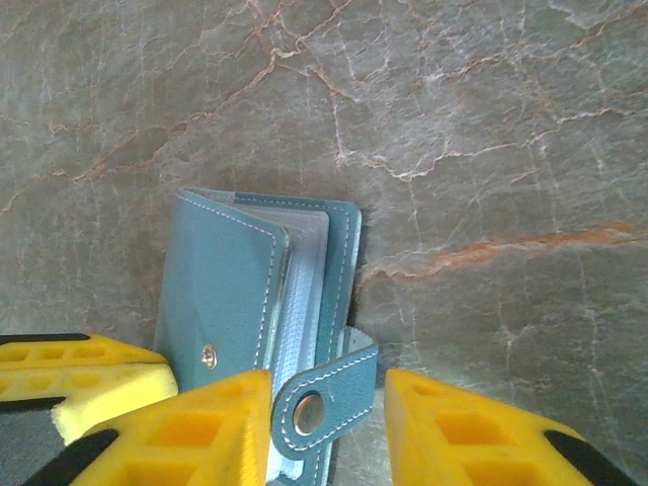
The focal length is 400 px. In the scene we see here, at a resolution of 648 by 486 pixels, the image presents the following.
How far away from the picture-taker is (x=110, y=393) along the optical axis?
124mm

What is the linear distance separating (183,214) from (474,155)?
0.103 meters

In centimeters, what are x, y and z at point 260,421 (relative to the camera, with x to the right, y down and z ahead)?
(-1.4, 3.7, 8.0)

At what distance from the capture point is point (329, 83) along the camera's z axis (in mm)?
143

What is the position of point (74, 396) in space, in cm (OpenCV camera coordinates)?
(-7.7, 4.8, 11.9)

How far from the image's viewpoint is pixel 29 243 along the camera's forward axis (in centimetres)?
25.1

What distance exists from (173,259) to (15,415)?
6.5 centimetres

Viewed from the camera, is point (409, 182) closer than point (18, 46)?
Yes

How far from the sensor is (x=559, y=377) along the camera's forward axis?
4.12 inches

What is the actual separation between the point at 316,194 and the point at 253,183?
0.030m

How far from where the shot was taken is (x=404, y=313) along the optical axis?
4.98 inches

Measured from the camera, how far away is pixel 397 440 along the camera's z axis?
0.080 m

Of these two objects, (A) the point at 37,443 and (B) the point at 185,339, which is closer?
(A) the point at 37,443

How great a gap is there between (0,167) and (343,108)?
0.890 ft

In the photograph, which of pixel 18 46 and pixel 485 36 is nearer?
pixel 485 36

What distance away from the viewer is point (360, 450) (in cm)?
13.3

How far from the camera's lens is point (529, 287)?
0.357ft

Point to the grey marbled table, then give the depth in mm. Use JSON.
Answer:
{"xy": [456, 122], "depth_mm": 120}
